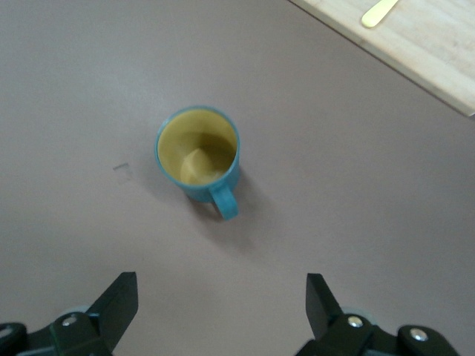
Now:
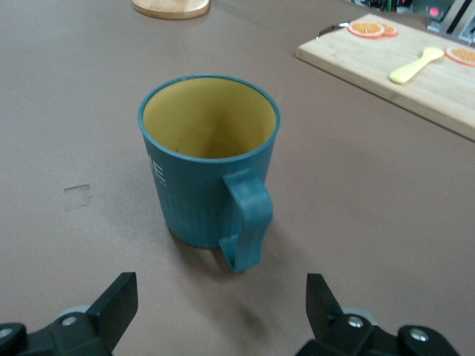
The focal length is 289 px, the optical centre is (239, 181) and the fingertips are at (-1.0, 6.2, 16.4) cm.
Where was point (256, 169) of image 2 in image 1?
[227, 182]
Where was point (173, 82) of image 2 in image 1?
[172, 117]
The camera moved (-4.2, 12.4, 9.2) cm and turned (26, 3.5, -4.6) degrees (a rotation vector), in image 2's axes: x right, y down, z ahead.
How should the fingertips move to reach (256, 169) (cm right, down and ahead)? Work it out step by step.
Same point in image 1: (227, 182)
Lens distortion: small
Without the rotation = (227, 182) rotated by (-26, -3.5, 4.6) degrees = (201, 321)
Disparity in y = 321 - 169 = 152 px
Pixels from centre = 321 - 181 = 140 px
Depth = (focal length · move down - pixels from centre · move ahead) / disparity = (289 · 12.4 - 140 · 9.2) / 152 = (3583.6 - 1288) / 152 = 2295.6 / 152 = 15.1 cm
Right of the camera = (x - centre x) · depth / focal length = (256 - 239) · 15.1 / 289 = 0.9 cm
Down from the camera = (y - centre y) · depth / focal length = (169 - 181) · 15.1 / 289 = -0.6 cm
From the fingertips = (right, down, depth) - fingertips = (0.9, -0.6, 15.1) - (-1.0, 6.2, 16.4) = (1.9, -6.8, -1.3) cm
Would the fingertips close on that exact spot? no
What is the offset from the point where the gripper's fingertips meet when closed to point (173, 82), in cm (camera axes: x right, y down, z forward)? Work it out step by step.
Same point in image 1: (172, 117)
Lens distortion: small
Without the rotation = (172, 117) rotated by (-26, -3.5, 4.6) degrees = (153, 244)
Disparity in y = 244 - 82 = 162 px
Pixels from centre = 244 - 181 = 63 px
Depth = (focal length · move down - pixels from centre · move ahead) / disparity = (289 · 12.4 - 63 · 9.2) / 162 = (3583.6 - 579.6) / 162 = 3004 / 162 = 18.5 cm
Right of the camera = (x - centre x) · depth / focal length = (173 - 239) · 18.5 / 289 = -4.2 cm
Down from the camera = (y - centre y) · depth / focal length = (82 - 181) · 18.5 / 289 = -6.3 cm
From the fingertips = (right, down, depth) - fingertips = (-4.2, -6.3, 18.5) - (-1.0, 6.2, 16.4) = (-3.2, -12.5, 2.1) cm
Would the fingertips close on that exact spot? no
